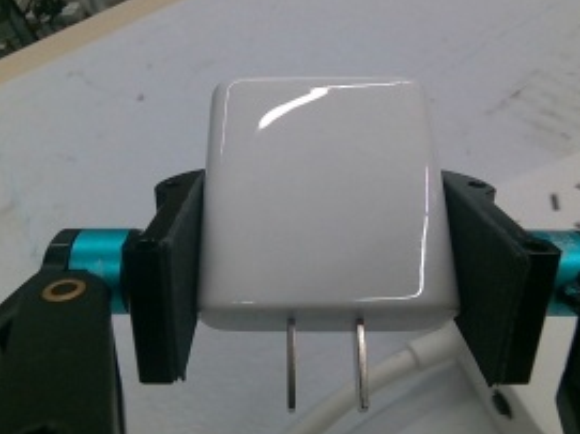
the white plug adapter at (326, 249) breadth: 5.0 centimeters
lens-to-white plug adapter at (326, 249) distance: 9.3 centimeters
